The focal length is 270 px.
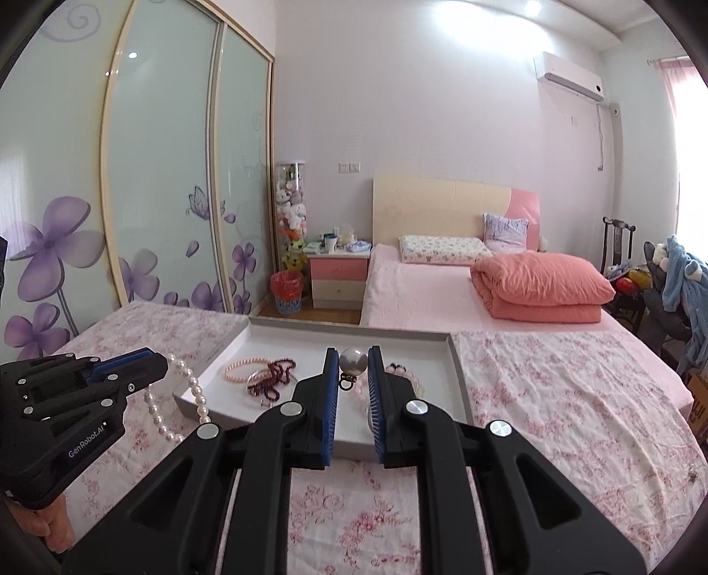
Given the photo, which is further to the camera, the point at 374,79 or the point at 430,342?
the point at 374,79

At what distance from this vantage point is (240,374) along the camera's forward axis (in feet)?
1.120

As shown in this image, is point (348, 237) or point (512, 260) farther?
point (348, 237)

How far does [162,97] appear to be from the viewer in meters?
0.820

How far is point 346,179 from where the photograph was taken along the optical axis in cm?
215.1

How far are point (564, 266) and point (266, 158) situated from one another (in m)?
2.271

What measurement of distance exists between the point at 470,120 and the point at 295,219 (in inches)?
67.19

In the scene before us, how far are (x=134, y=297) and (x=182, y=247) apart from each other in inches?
16.49

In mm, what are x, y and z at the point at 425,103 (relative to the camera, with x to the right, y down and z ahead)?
(594, -1520, 1837)

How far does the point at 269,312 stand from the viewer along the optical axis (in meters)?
2.110

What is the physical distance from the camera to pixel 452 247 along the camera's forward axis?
182.7cm

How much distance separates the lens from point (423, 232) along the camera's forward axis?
2.139 m

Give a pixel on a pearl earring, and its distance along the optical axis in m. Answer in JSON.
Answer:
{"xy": [354, 360], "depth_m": 0.124}

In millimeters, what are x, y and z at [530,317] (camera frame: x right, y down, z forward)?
(789, 135, 1029)

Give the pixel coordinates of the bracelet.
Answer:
(185, 398)

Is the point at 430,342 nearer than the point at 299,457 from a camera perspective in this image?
No

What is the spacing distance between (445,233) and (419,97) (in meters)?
1.185

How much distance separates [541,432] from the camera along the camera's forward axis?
0.736ft

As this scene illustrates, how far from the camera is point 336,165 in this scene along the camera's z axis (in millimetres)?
2117
